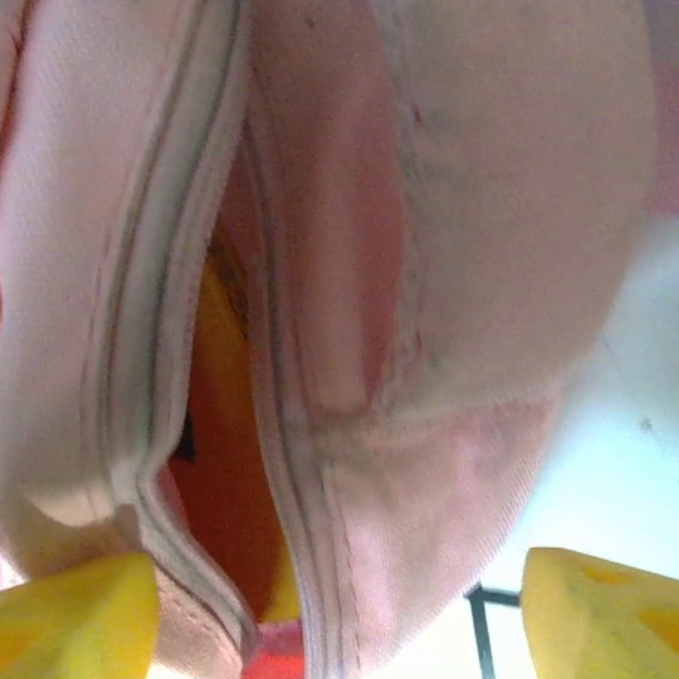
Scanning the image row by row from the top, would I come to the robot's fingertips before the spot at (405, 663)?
Yes
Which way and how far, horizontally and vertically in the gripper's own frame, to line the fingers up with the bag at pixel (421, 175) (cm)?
Right 1.4 cm and up 5.7 cm
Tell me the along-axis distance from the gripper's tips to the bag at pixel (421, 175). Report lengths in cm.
3.1 cm
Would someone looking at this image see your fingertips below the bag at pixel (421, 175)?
Yes
